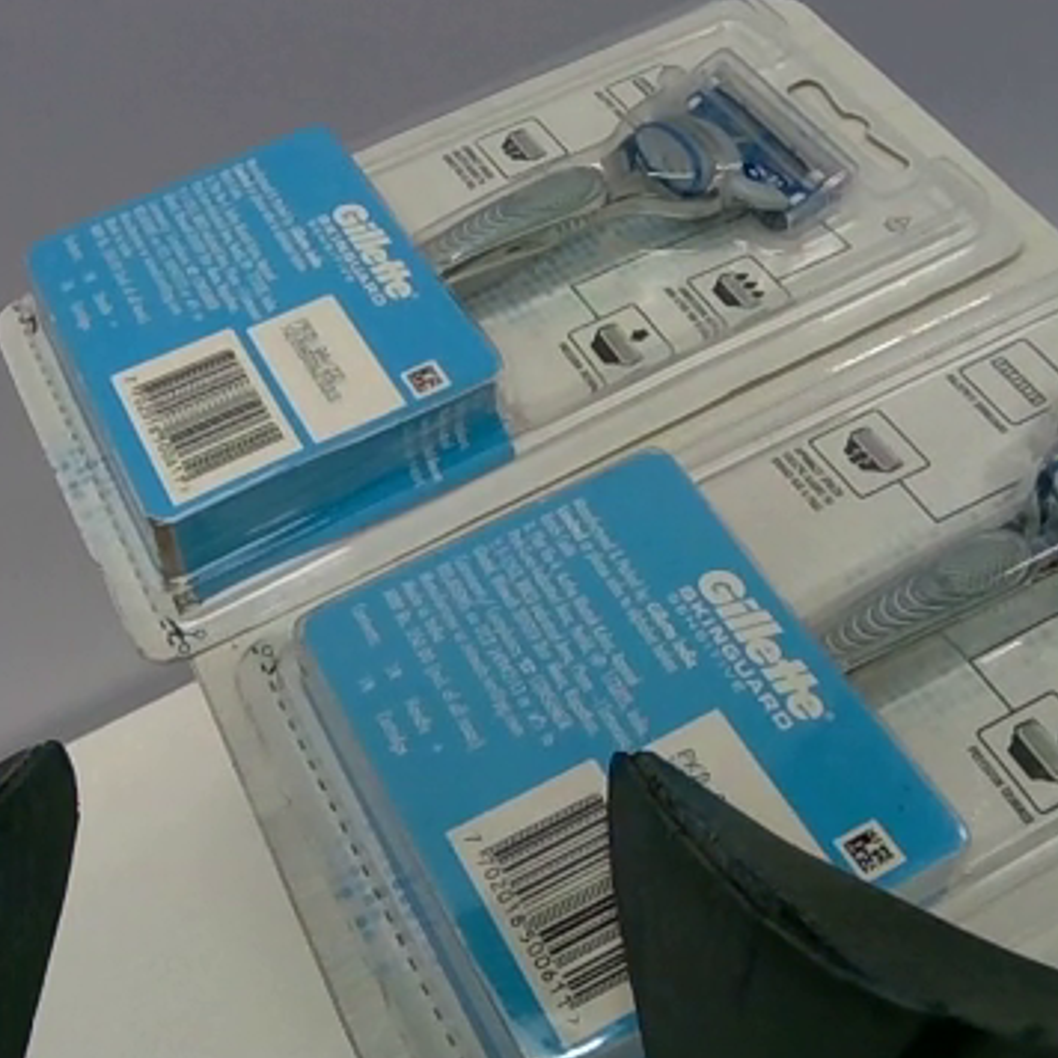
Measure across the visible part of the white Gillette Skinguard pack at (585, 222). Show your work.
Real size ≈ 20.5 cm
Endpoints: (60, 475), (883, 80)
Size in pixels = √((883 − 60)² + (475 − 80)²) = 913 px
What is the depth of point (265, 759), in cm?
19.9
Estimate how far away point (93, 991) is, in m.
0.534
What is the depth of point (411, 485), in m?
0.218
